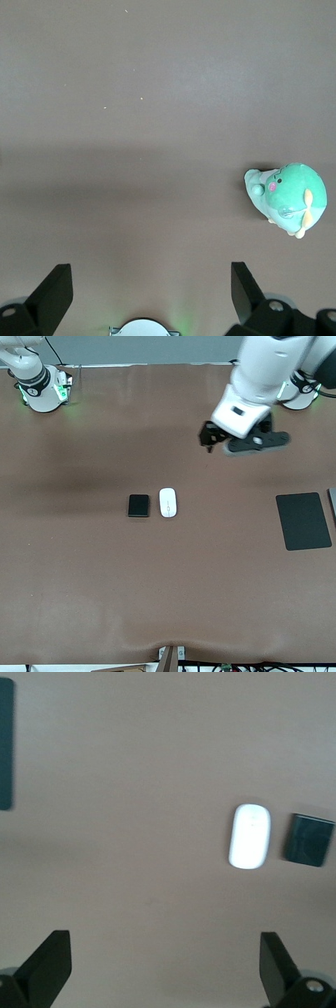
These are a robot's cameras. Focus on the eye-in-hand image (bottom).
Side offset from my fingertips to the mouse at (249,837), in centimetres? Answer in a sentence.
Laterally, the mouse at (249,837) lies away from the gripper tips by 11.8 centimetres right.
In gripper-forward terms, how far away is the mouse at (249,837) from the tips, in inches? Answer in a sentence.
The remaining forward travel before the fingers are even with the mouse at (249,837) is 15.0 inches.
